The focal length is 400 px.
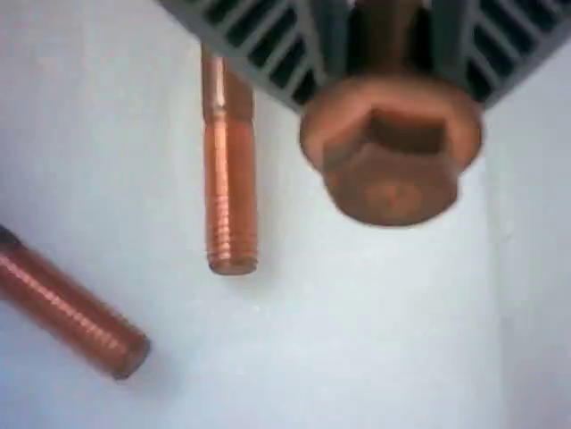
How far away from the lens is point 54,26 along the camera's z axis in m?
0.196

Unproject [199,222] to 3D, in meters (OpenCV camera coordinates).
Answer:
(-0.043, 0.004, 0.202)

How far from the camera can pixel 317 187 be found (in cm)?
19.1

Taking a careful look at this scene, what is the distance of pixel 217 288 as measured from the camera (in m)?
0.208

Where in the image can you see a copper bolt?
[390, 156]

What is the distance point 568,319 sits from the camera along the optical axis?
0.184 m

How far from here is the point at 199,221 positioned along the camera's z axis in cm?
20.1

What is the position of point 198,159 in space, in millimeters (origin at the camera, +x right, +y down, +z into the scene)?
(-42, -27, 197)

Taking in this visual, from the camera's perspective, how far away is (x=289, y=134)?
0.188 meters

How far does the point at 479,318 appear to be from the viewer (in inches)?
7.51

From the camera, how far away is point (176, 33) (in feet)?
0.615
